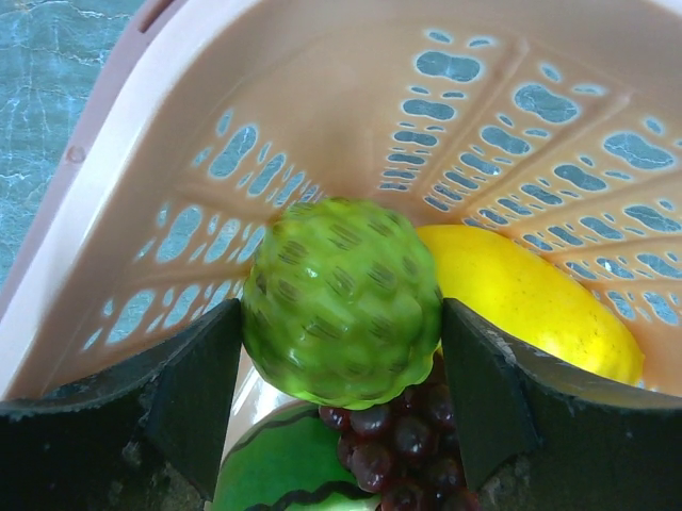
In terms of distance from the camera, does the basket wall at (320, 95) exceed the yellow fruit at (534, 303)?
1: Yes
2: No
2
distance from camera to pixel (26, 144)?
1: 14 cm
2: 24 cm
2
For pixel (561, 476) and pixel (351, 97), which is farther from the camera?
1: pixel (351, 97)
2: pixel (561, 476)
1
